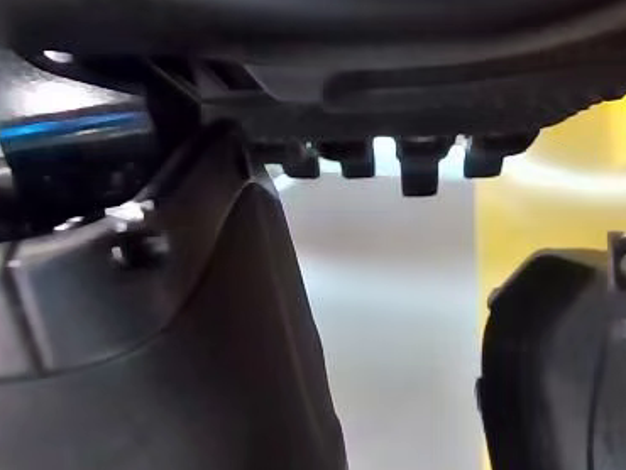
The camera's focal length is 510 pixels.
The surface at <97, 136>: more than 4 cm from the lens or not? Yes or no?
Yes.

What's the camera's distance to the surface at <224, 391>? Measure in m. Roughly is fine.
That's 0.06 m.

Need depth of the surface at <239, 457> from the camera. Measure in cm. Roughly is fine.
Somewhere near 7 cm.

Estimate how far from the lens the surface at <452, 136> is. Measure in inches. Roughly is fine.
Around 3 in.

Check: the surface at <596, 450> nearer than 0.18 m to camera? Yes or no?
Yes.

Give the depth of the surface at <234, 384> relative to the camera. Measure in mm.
Around 65 mm.

